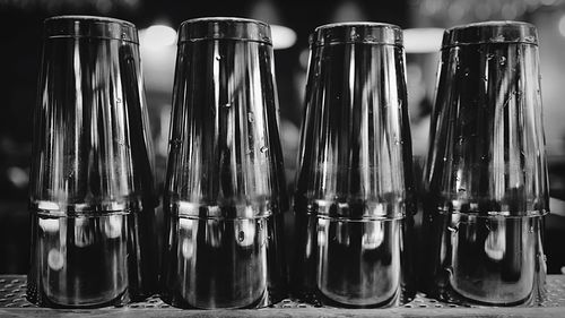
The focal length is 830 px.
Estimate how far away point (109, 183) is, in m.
0.588
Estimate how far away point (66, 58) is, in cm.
59.1
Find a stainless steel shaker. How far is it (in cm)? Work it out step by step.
Location: (90, 170)
Endpoints: (90, 18), (93, 306)
Apparent span = √((93 − 90)² + (306 − 18)²) = 288 px
True span ≈ 20.5 cm
Depth = focal length × true span ÷ apparent span = 830 × 20.5 ÷ 288 = 59.1 cm
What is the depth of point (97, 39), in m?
0.592
